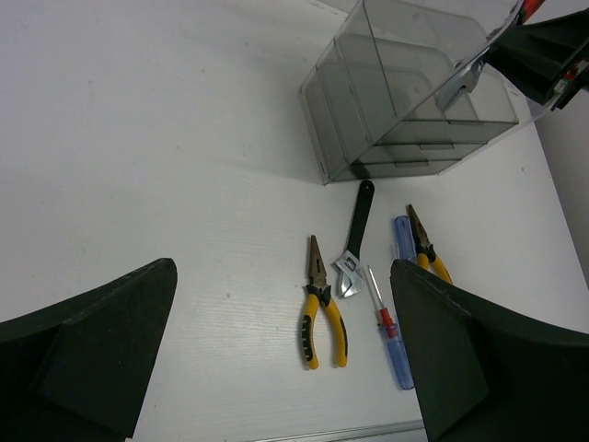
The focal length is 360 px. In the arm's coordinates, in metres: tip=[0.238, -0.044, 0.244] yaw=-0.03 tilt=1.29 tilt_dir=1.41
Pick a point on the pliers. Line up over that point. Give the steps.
Pliers: pixel (317, 289)
Spot straight below the gripper: (184, 326)
Gap right in the picture ≈ 0.152 m
Gap up in the picture ≈ 0.050 m
Picture right, in the arm's axes = (cos(yaw), sin(yaw)) = (cos(-0.03), sin(-0.03)) = (1.000, -0.030)
Picture up, in the arm's axes = (-sin(yaw), cos(yaw)) = (0.030, 1.000)
Move = gap right × picture right + gap up × picture up = 0.152 × (1.000, -0.030) + 0.050 × (0.030, 1.000) = (0.153, 0.045) m
New position = tip + move = (0.238, -0.044) + (0.153, 0.045) = (0.391, 0.001) m
Length of the move = √(0.153² + 0.045²) = 0.159 m
Lined up already (within 0.02 m)? 0.159 ≥ 0.02, so no
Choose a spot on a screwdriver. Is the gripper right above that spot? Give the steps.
Screwdriver: pixel (396, 347)
Spot straight below the gripper: (184, 326)
Gap right in the picture ≈ 0.264 m
Gap up in the picture ≈ -0.016 m
Picture right, in the arm's axes = (cos(yaw), sin(yaw)) = (cos(-0.03), sin(-0.03)) = (1.000, -0.030)
Picture up, in the arm's axes = (-sin(yaw), cos(yaw)) = (0.030, 1.000)
Move = gap right × picture right + gap up × picture up = 0.264 × (1.000, -0.030) + (-0.016) × (0.030, 1.000) = (0.264, -0.024) m
New position = tip + move = (0.238, -0.044) + (0.264, -0.024) = (0.502, -0.068) m
Length of the move = √(0.264² + (-0.024)²) = 0.265 m
Lined up (within 0.02 m)? 0.265 ≥ 0.02, so no
